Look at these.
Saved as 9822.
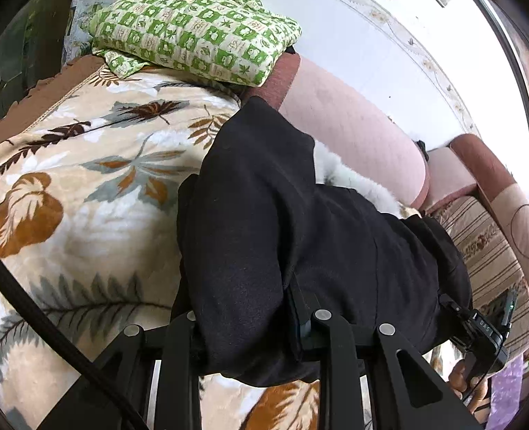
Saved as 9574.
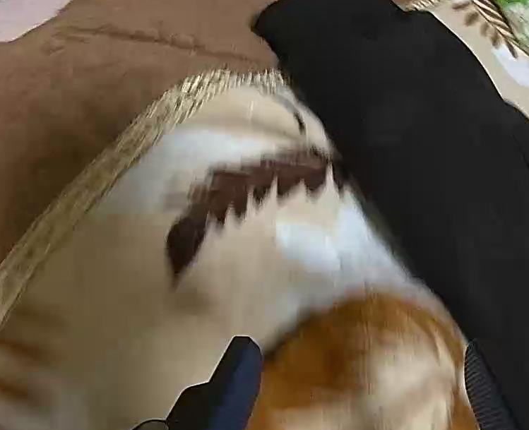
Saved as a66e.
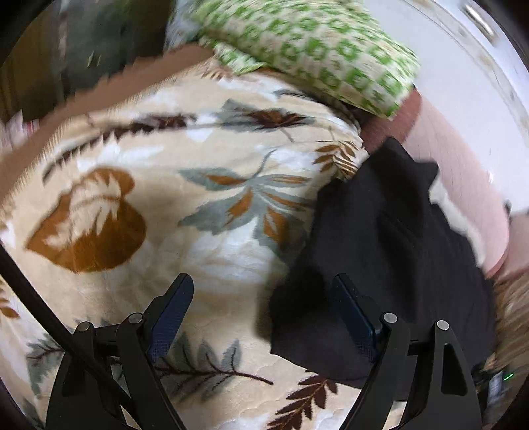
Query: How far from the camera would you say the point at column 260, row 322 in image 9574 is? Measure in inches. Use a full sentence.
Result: The distance from the camera to the point at column 260, row 322 in image 9574 is 7 inches.
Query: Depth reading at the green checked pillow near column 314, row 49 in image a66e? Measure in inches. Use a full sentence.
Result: The green checked pillow near column 314, row 49 in image a66e appears at a camera distance of 10 inches.
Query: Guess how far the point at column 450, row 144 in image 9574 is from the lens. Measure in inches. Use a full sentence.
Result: Seen from the camera, the point at column 450, row 144 in image 9574 lies at a depth of 8 inches.
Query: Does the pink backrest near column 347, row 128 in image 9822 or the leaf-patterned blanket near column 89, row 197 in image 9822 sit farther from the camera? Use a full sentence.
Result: Of the pink backrest near column 347, row 128 in image 9822 and the leaf-patterned blanket near column 89, row 197 in image 9822, the more distant from the viewpoint is the pink backrest.
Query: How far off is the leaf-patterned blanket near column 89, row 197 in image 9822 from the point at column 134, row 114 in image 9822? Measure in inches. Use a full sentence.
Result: The Euclidean distance from the point at column 134, row 114 in image 9822 to the leaf-patterned blanket near column 89, row 197 in image 9822 measures 8 inches.
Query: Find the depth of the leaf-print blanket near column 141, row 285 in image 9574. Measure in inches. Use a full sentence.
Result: The distance from the camera to the leaf-print blanket near column 141, row 285 in image 9574 is 6 inches.
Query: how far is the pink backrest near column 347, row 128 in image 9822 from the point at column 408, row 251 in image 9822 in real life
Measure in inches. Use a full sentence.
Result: As the crow flies, the point at column 408, row 251 in image 9822 to the pink backrest near column 347, row 128 in image 9822 is 17 inches.
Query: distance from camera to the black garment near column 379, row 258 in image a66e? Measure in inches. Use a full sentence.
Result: Relative to the camera, the black garment near column 379, row 258 in image a66e sits at a depth of 5 inches.
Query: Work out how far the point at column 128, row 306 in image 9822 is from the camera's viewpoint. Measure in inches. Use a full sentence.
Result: The z-distance from the camera to the point at column 128, row 306 in image 9822 is 6 inches.
